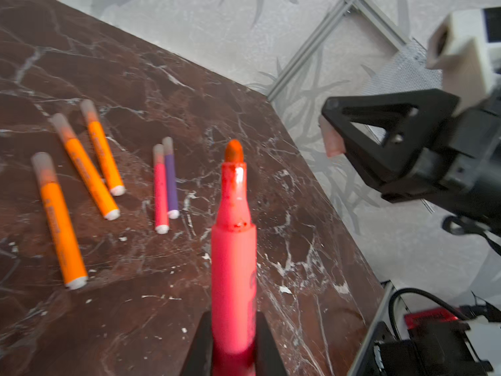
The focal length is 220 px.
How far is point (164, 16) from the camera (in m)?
0.51
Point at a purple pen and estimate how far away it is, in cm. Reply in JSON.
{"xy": [168, 149], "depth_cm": 34.5}
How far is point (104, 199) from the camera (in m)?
0.24
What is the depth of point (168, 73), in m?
0.48
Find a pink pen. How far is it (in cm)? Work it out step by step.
Position in the image: (233, 229)
Edge pixels: (211, 268), (256, 268)
Size in pixels = 256 − 211 = 45 px
True size ≈ 1.4 cm
Distance = focal length × true size / size in pixels = 220 × 1.4 / 45 = 6.8 cm
